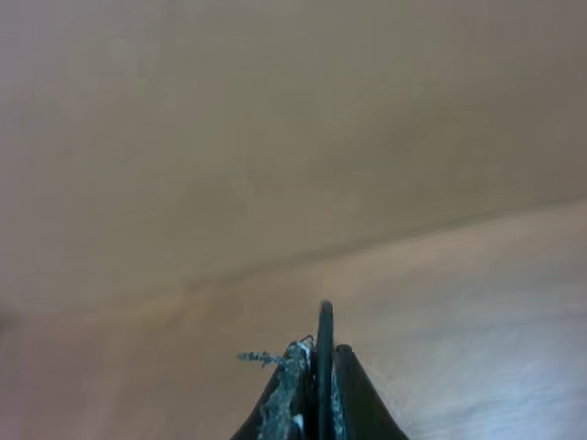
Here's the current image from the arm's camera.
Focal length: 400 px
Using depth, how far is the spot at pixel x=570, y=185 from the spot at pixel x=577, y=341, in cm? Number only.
21.6
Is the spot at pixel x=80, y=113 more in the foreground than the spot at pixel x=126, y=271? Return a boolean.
true
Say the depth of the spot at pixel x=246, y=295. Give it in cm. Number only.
71.0
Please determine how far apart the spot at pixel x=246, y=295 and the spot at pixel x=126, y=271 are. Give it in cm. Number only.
23.8
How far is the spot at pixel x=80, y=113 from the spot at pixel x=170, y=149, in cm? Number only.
10.5
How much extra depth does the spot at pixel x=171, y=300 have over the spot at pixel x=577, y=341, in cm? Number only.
34.7
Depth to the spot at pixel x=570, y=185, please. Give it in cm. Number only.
52.1
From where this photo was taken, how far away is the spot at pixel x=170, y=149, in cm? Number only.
51.4
